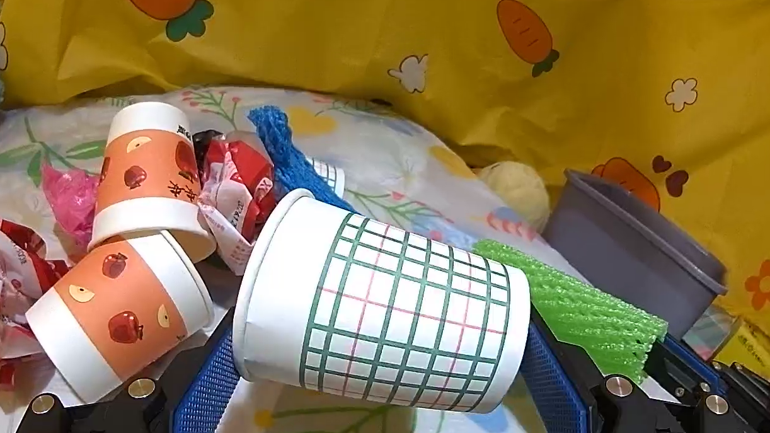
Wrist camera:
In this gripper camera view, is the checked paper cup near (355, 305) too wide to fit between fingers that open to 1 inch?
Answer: yes
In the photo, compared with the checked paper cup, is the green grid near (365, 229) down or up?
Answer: up
